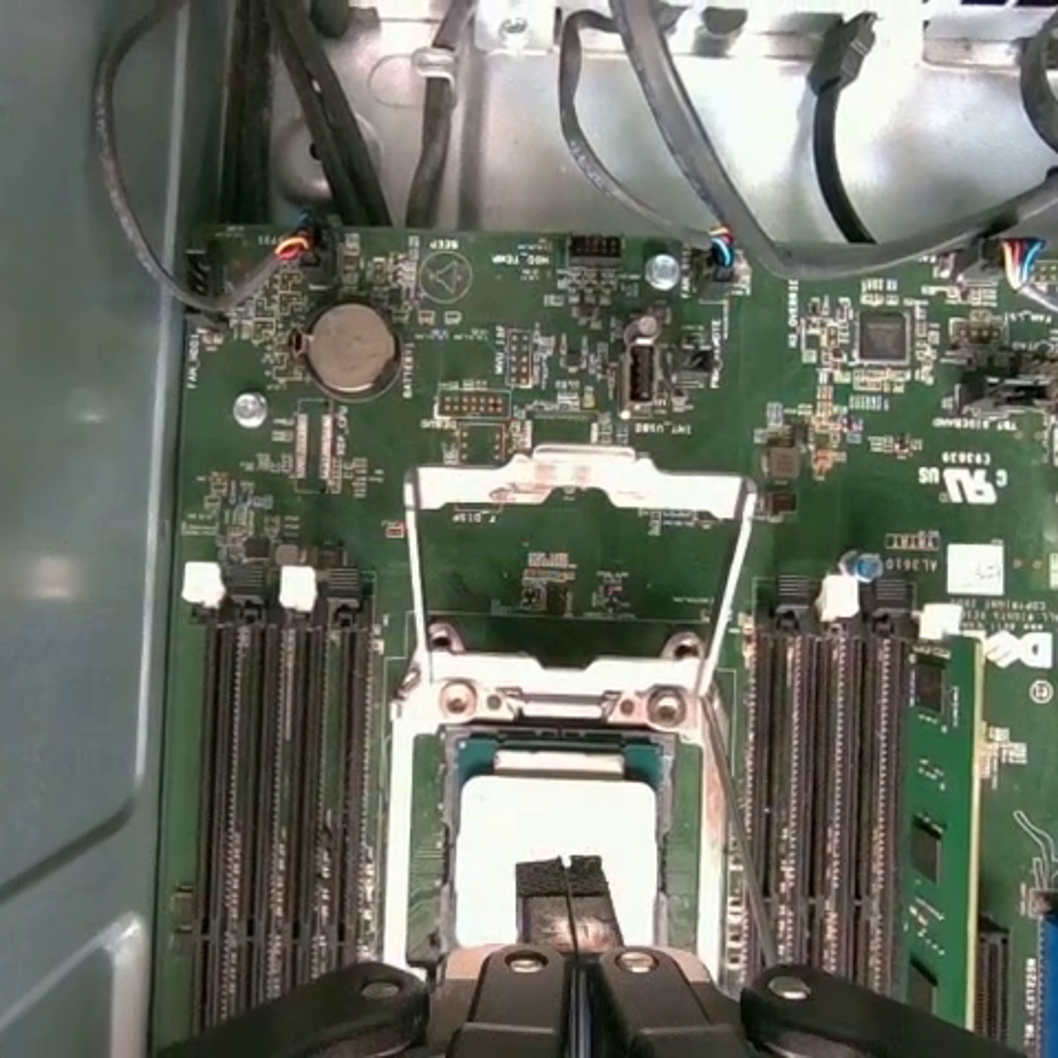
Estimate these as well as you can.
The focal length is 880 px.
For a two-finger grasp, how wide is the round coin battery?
In reality, the round coin battery is 0.9 inches wide.

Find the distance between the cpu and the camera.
Looking through the camera, the cpu is about 7.4 inches away.

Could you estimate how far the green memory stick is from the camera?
In this image, the depth of the green memory stick is roughly 7.1 inches.

